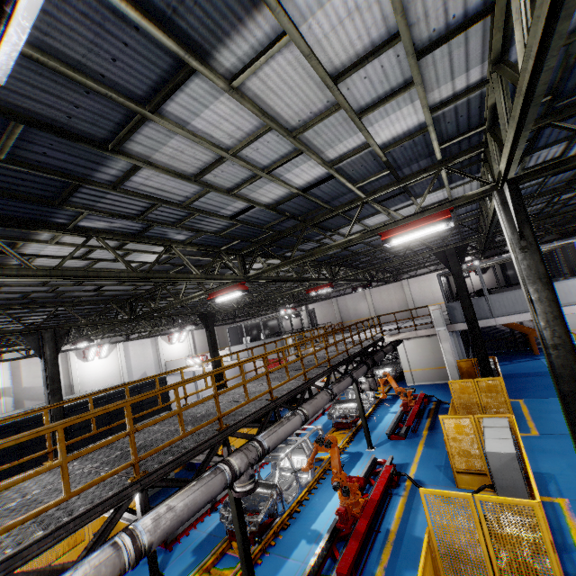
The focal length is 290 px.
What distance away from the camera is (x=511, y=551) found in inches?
207

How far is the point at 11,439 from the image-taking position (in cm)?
384

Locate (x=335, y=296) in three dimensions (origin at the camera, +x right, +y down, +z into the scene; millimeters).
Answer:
(5394, 976, 32875)

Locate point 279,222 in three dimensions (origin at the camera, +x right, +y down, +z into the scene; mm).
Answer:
(-253, -1933, 8531)

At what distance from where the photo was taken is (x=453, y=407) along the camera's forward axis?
12.3m

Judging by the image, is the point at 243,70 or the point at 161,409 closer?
the point at 243,70

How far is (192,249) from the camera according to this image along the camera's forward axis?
8664 millimetres

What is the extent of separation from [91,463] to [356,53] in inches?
347

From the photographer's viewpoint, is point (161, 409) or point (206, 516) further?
point (161, 409)

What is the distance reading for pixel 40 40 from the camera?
2.60 m

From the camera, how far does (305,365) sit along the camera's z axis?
13211 mm

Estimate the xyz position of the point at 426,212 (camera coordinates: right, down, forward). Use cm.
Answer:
(337, -183, 702)

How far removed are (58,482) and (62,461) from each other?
2137 millimetres

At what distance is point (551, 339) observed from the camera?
568cm

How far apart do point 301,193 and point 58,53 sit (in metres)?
4.68

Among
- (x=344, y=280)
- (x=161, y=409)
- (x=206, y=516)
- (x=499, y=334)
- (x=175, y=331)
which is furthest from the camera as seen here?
(x=175, y=331)

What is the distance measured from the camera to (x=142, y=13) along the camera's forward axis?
8.36ft

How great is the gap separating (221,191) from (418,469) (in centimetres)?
1164

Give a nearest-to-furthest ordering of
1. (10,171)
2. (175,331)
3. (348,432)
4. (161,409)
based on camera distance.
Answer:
(10,171) < (348,432) < (161,409) < (175,331)

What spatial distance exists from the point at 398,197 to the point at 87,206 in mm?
7867

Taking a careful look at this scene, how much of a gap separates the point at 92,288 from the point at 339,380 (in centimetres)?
1017

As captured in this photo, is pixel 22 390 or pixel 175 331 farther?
pixel 175 331

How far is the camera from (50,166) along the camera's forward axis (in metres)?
4.20
